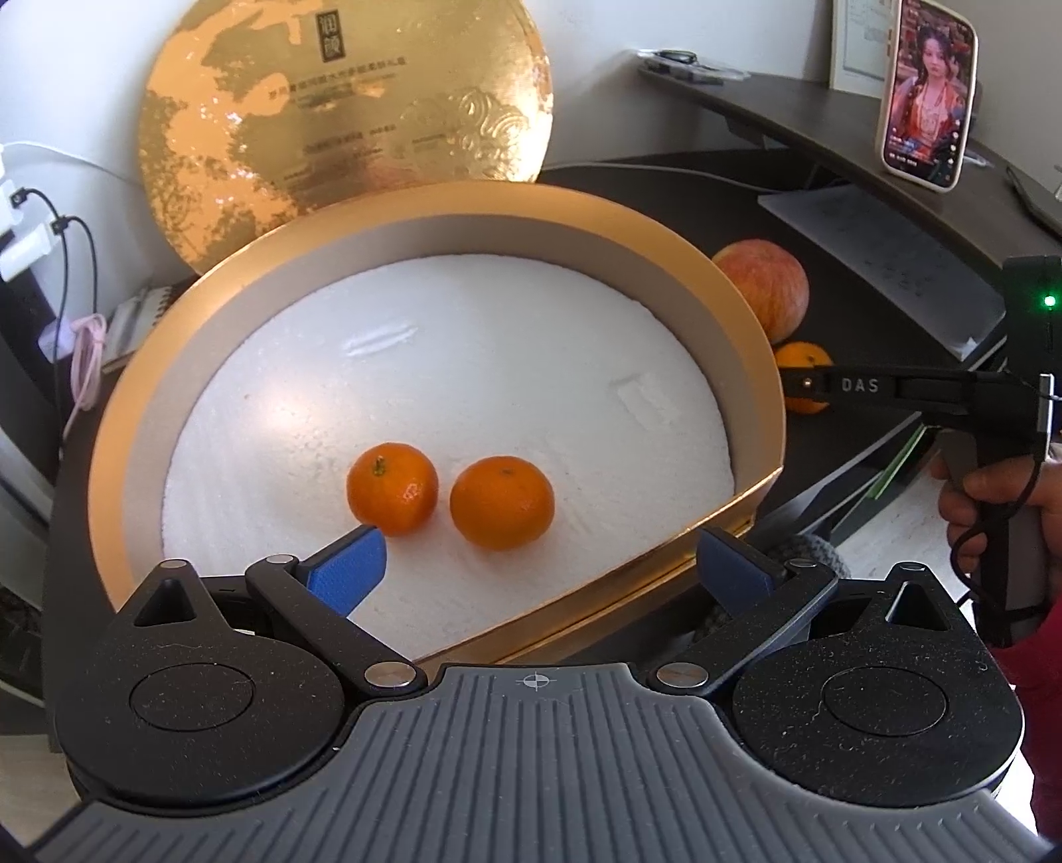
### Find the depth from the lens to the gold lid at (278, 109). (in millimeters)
296 millimeters.

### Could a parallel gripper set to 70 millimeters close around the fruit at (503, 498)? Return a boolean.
True

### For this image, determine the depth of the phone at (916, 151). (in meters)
Estimated at 0.265 meters.

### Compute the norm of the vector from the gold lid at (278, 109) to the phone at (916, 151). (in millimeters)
I get 507 millimeters.

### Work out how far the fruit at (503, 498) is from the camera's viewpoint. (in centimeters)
20.6 centimeters.

